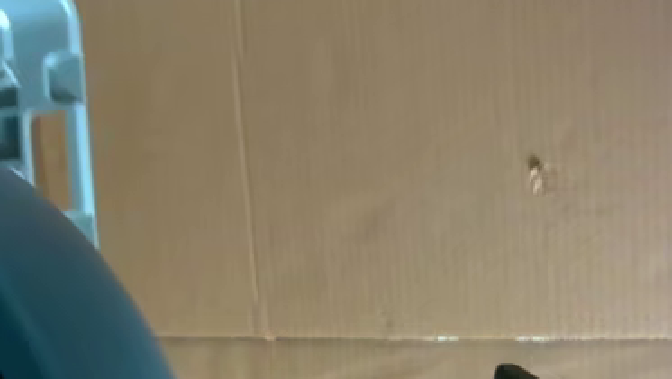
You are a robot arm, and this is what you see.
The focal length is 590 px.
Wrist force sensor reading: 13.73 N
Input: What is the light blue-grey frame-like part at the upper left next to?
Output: The dark blue rounded object
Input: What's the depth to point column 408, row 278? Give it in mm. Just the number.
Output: 416
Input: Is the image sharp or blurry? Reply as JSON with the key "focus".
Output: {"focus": "blurry"}
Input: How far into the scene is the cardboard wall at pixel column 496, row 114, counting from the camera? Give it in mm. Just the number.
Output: 398
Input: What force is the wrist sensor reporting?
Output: The wrist force sensor reports 13.73 N.
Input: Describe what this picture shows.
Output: A blurry view of brown cardboard with a crease and a small torn mark, with a dark blue rounded object and a pale blue-grey frame-like part at the left.
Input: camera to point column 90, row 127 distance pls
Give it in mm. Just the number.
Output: 441
